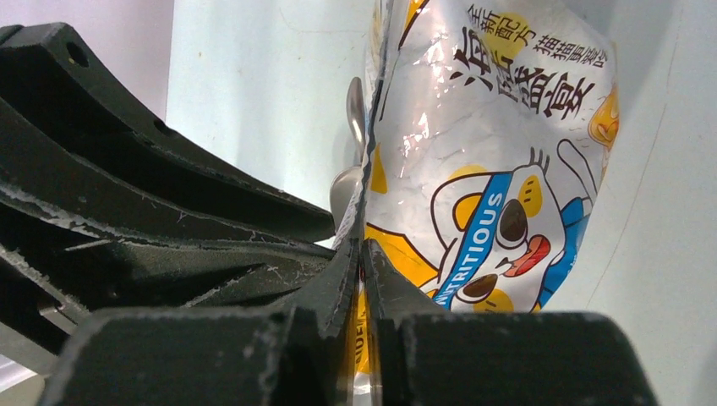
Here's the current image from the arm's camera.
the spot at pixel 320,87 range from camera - 455 mm
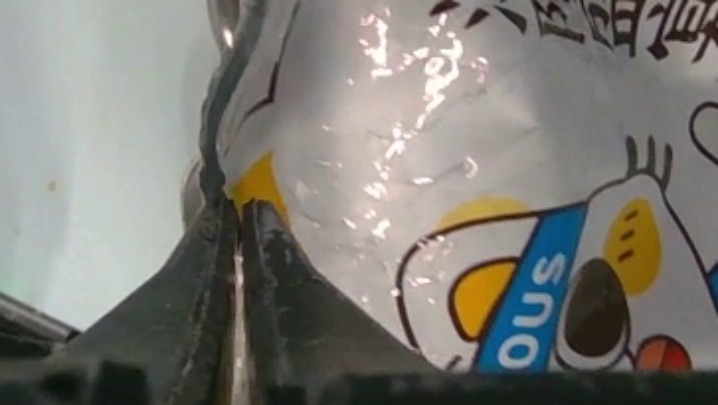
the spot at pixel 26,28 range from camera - 490 mm
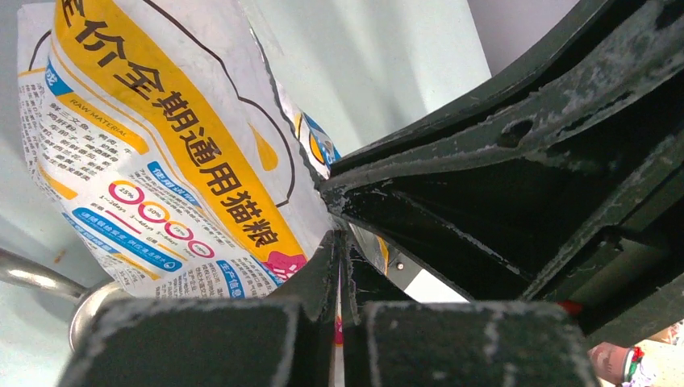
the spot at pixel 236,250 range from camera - 208 mm
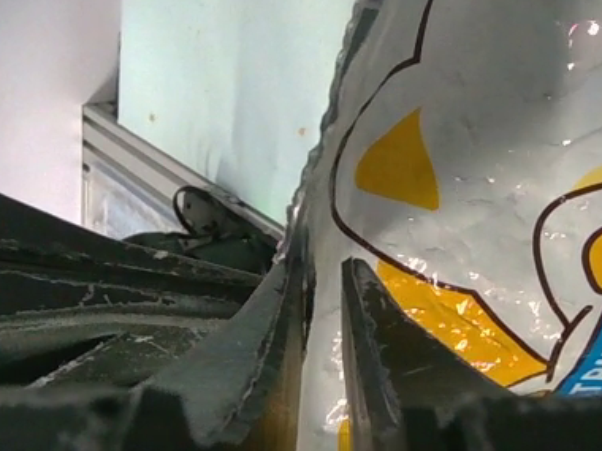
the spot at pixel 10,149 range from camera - 738 mm
